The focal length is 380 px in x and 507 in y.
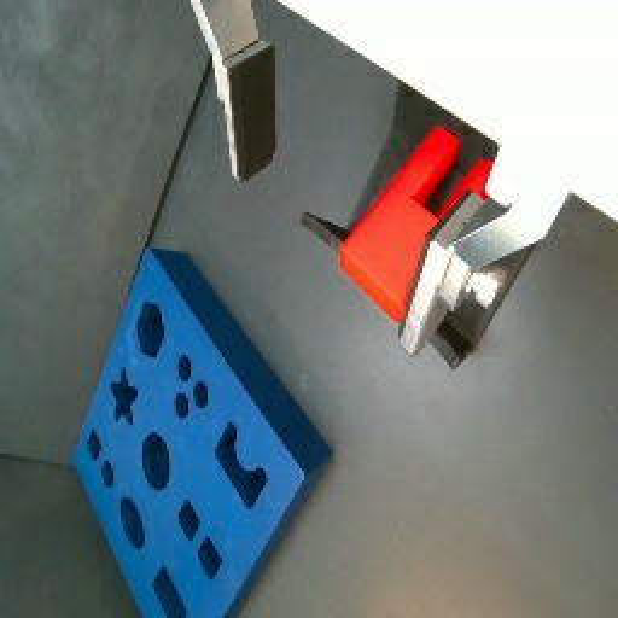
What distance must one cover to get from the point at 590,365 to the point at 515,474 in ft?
0.234

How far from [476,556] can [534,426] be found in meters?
0.083

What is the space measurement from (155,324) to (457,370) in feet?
0.979

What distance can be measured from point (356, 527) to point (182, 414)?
17.6 centimetres

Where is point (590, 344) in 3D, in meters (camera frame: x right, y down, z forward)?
(0.182, 0.015, 0.236)

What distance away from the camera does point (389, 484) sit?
302mm

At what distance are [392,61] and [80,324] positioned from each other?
474 mm

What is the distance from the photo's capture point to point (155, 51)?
0.372 meters

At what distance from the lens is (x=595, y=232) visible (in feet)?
0.769

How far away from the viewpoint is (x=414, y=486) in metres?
0.292

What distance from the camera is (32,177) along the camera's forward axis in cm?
39.0

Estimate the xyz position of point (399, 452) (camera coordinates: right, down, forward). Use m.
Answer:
(0.077, 0.084, 0.298)

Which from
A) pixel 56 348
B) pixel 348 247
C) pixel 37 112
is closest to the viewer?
pixel 348 247

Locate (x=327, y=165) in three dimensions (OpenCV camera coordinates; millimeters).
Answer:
(22, -95, 327)

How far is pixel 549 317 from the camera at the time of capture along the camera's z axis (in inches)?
9.71

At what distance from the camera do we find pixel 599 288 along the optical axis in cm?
23.3

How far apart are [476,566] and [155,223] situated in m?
0.403

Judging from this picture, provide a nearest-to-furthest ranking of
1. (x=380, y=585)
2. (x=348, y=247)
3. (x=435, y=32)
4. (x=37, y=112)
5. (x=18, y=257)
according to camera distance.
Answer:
(x=435, y=32) → (x=348, y=247) → (x=380, y=585) → (x=37, y=112) → (x=18, y=257)

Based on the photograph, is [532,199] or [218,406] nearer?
[532,199]

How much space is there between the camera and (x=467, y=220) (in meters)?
0.103

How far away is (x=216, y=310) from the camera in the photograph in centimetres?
36.9

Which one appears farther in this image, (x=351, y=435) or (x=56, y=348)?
(x=56, y=348)
